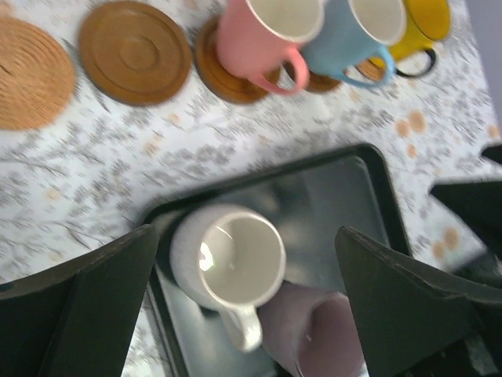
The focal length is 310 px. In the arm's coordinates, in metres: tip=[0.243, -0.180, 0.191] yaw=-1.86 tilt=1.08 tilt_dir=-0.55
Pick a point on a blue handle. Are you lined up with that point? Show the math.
Blue handle: pixel (382, 51)
Going straight down, the gripper lands at: (183, 232)
Error right in the picture ≈ 0.193 m
Error up in the picture ≈ 0.192 m
Picture right, in the arm's axes = (cos(yaw), sin(yaw)) = (cos(-1.86), sin(-1.86)) = (-0.285, -0.958)
Picture up, in the arm's axes = (-sin(yaw), cos(yaw)) = (0.958, -0.285)
Move = error right * picture right + error up * picture up = 0.193 * (-0.285, -0.958) + 0.192 * (0.958, -0.285) = (0.129, -0.240) m
Target = tip + move = (0.243, -0.180) + (0.129, -0.240) = (0.372, -0.420) m
Length of the move = sqrt(0.129^2 + (-0.240)^2) = 0.272 m
Lined up (within 0.02 m)? 0.272 >= 0.02, so no
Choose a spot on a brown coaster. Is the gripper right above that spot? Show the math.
Brown coaster: pixel (135, 50)
Going straight down, the gripper lands at: (183, 232)
Error right in the picture ≈ -0.045 m
Error up in the picture ≈ 0.183 m
Picture right, in the arm's axes = (cos(yaw), sin(yaw)) = (cos(-1.86), sin(-1.86)) = (-0.285, -0.958)
Picture up, in the arm's axes = (-sin(yaw), cos(yaw)) = (0.958, -0.285)
Move = error right * picture right + error up * picture up = -0.045 * (-0.285, -0.958) + 0.183 * (0.958, -0.285) = (0.188, -0.009) m
Target = tip + move = (0.243, -0.180) + (0.188, -0.009) = (0.431, -0.189) m
Length of the move = sqrt(0.188^2 + (-0.009)^2) = 0.188 m
Lined up (within 0.02 m)? 0.188 >= 0.02, so no
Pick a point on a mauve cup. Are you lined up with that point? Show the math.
Mauve cup: pixel (299, 318)
Going straight down, the gripper lands at: (183, 232)
Error right in the picture ≈ 0.099 m
Error up in the picture ≈ -0.076 m
Picture right, in the arm's axes = (cos(yaw), sin(yaw)) = (cos(-1.86), sin(-1.86)) = (-0.285, -0.958)
Picture up, in the arm's axes = (-sin(yaw), cos(yaw)) = (0.958, -0.285)
Move = error right * picture right + error up * picture up = 0.099 * (-0.285, -0.958) + (-0.076) * (0.958, -0.285) = (-0.101, -0.073) m
Target = tip + move = (0.243, -0.180) + (-0.101, -0.073) = (0.142, -0.253) m
Length of the move = sqrt((-0.101)^2 + (-0.073)^2) = 0.125 m
Lined up (within 0.02 m)? 0.125 >= 0.02, so no
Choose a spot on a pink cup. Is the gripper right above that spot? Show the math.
Pink cup: pixel (262, 33)
Going straight down, the gripper lands at: (183, 232)
Error right in the picture ≈ 0.048 m
Error up in the picture ≈ 0.168 m
Picture right, in the arm's axes = (cos(yaw), sin(yaw)) = (cos(-1.86), sin(-1.86)) = (-0.285, -0.958)
Picture up, in the arm's axes = (-sin(yaw), cos(yaw)) = (0.958, -0.285)
Move = error right * picture right + error up * picture up = 0.048 * (-0.285, -0.958) + 0.168 * (0.958, -0.285) = (0.147, -0.094) m
Target = tip + move = (0.243, -0.180) + (0.147, -0.094) = (0.390, -0.274) m
Length of the move = sqrt(0.147^2 + (-0.094)^2) = 0.174 m
Lined up (within 0.02 m)? 0.174 >= 0.02, so no
